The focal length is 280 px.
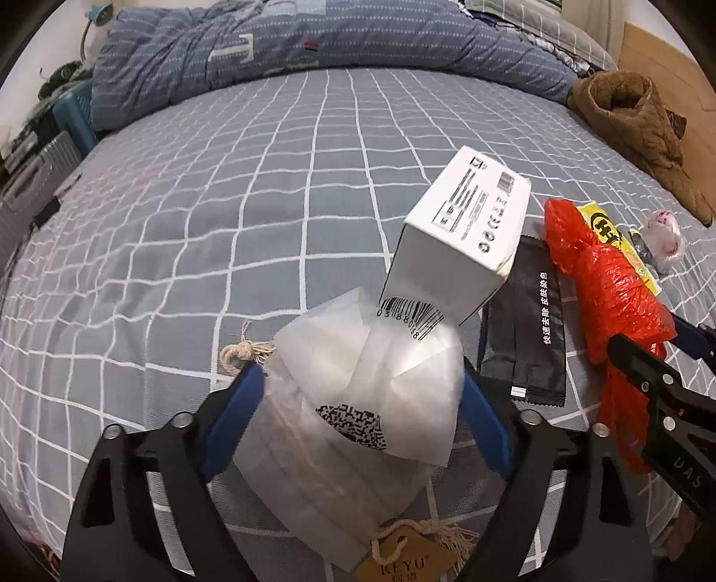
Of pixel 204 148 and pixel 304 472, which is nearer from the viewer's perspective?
pixel 304 472

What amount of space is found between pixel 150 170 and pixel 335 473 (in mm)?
406

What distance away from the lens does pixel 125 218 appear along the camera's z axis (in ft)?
0.669

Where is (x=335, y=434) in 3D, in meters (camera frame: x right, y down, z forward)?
(-0.007, 0.048, 0.086)

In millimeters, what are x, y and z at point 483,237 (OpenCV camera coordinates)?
(44, -19, 86)

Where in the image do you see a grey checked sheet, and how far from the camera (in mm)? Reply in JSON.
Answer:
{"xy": [223, 202], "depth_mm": 198}

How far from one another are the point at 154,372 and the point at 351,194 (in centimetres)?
18.0

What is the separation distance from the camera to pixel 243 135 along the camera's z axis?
0.958 feet

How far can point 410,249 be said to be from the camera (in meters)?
0.094

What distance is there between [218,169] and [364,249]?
0.191 meters

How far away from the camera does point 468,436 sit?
0.110m

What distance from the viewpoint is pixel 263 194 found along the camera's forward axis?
0.656ft

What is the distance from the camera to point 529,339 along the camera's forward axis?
0.132 meters

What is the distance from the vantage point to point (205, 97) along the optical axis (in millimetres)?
492

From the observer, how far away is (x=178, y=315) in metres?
0.141

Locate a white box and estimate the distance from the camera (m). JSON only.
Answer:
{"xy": [461, 233], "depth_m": 0.086}

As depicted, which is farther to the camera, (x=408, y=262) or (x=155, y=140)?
(x=155, y=140)

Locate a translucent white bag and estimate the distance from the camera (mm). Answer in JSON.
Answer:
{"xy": [359, 404], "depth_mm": 84}

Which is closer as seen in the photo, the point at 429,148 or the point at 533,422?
the point at 533,422

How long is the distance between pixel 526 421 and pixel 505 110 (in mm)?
550
